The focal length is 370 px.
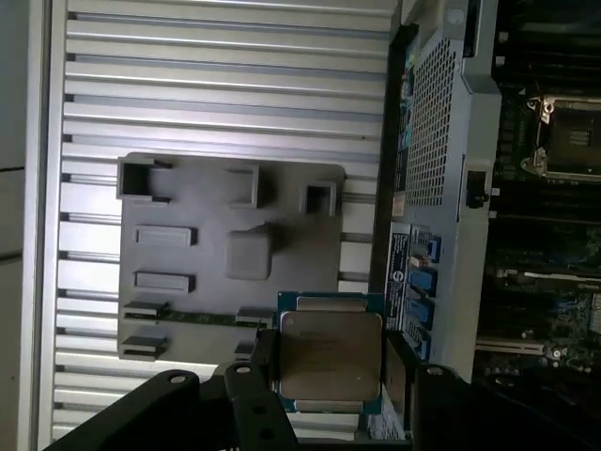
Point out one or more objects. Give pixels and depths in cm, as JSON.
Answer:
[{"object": "cpu", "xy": [329, 352], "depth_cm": 15.6}]

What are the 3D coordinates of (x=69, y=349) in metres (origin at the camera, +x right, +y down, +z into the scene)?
(-0.243, 0.125, 0.386)

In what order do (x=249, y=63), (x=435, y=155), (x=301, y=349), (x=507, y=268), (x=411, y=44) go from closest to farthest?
(x=301, y=349)
(x=435, y=155)
(x=507, y=268)
(x=411, y=44)
(x=249, y=63)

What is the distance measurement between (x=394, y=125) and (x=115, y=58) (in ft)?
0.93

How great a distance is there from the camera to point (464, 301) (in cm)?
19.8

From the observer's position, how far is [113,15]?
36.3 cm

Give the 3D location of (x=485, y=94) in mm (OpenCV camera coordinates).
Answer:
(96, -71, 191)

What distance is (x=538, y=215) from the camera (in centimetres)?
34.3

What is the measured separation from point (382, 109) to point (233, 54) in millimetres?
156

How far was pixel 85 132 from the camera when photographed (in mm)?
370

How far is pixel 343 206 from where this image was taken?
370 mm

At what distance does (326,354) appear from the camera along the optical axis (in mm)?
156

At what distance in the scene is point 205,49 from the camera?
36.3 centimetres

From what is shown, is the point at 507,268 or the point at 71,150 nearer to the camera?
the point at 507,268

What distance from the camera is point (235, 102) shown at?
365 millimetres

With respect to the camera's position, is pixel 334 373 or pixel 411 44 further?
pixel 411 44

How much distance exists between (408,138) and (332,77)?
10.5 cm

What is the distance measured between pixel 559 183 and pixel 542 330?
13.9 centimetres
